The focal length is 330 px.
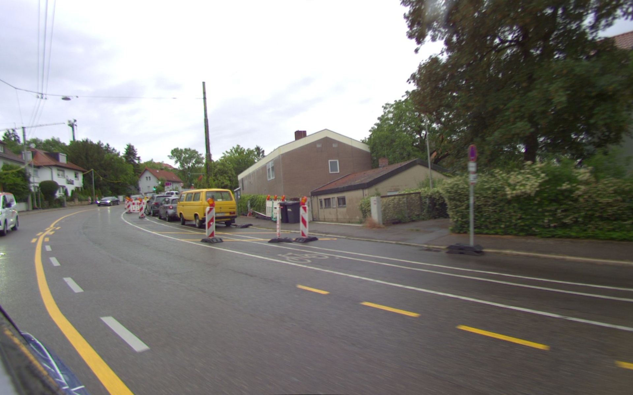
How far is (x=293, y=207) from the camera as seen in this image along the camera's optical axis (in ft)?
52.4

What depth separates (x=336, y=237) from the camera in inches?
483

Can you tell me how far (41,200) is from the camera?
42.7 m

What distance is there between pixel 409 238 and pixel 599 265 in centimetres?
513

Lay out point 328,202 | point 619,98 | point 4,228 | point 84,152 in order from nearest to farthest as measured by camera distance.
point 619,98, point 4,228, point 328,202, point 84,152

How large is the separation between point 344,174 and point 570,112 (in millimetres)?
28710

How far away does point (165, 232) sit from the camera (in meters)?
16.4

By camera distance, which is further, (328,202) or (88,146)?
(88,146)

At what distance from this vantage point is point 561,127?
9654 mm

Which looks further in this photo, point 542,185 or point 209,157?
point 209,157

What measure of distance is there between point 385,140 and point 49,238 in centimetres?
3075

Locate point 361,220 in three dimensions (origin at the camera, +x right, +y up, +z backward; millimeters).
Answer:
(3992, -1912, -26528)

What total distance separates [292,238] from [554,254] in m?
8.26

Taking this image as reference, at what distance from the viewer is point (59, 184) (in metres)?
54.0

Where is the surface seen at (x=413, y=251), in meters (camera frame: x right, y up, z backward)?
(2.91, -1.52, -9.36)

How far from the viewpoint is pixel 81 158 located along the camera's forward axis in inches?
2484

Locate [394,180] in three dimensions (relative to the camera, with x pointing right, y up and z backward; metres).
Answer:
(6.64, 1.23, -26.36)

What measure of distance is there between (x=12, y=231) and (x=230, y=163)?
207ft

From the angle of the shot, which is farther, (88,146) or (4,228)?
(88,146)

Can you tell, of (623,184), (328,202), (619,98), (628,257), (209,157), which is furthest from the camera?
(328,202)

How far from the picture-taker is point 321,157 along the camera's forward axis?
3695cm

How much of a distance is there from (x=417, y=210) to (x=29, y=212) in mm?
45349

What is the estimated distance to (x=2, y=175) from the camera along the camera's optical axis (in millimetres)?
36985
